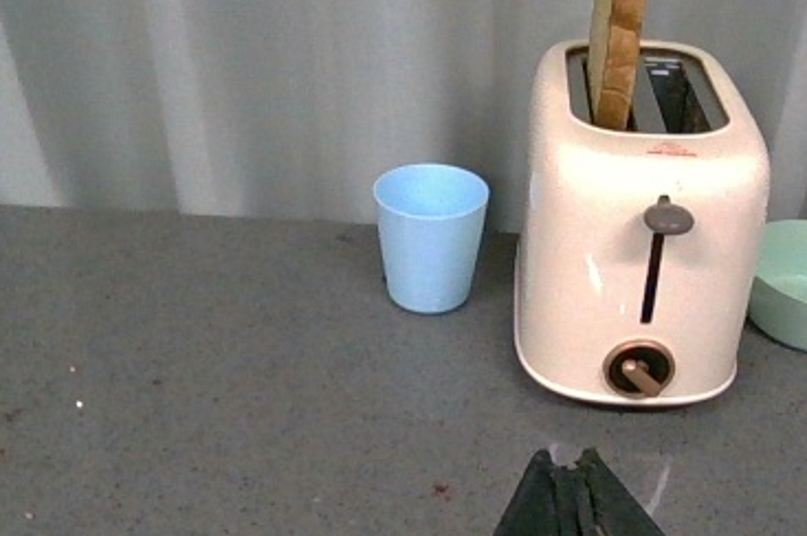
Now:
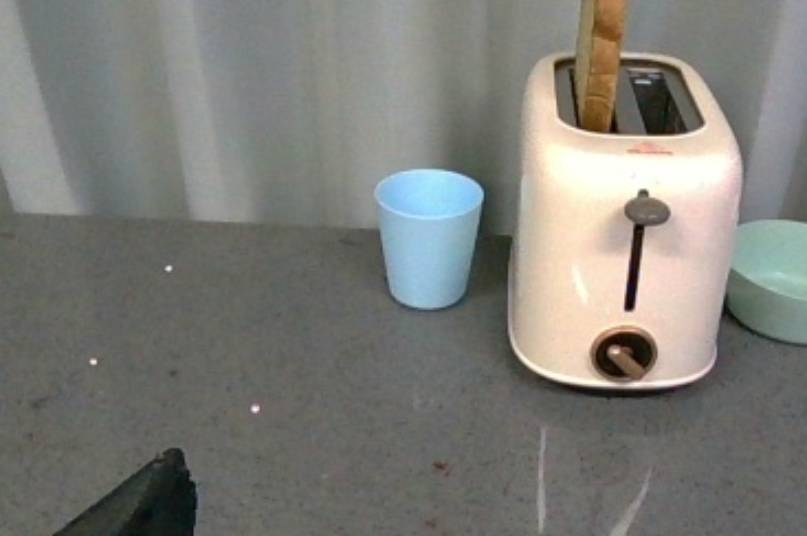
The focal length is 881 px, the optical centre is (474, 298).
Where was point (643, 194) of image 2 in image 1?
[663, 200]
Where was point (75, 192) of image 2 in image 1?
[57, 183]
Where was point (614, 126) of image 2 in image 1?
[631, 122]
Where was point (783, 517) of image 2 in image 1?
out of view
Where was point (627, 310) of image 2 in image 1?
[644, 323]
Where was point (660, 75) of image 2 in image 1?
[679, 66]
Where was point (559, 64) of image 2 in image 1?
[571, 53]
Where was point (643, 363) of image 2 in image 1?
[659, 378]
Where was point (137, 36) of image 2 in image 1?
[121, 19]
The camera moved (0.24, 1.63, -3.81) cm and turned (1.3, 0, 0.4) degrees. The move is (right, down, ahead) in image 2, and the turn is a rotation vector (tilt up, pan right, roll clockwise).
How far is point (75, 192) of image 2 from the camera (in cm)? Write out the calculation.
Same point in image 1: (57, 183)
Lens distortion: small
Without the rotation = (57, 183) rotated by (-1.3, 0, -0.4) degrees = (57, 206)
Parallax in x = 57 − 75 = -18 px
Pixels from centre = 57 − 474 = -417 px
Depth = (focal length × move right − pixels from centre × move ahead) ÷ parallax = (881 × 0.24 − (-417) × (-3.81)) ÷ (-18) = (211.44 − 1588.77) ÷ (-18) = -1377.33 ÷ (-18) = 76.5 cm
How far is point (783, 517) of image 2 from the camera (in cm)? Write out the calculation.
Same point in image 1: out of view, so can't triangulate
Estimated depth ≈ 48.6 cm
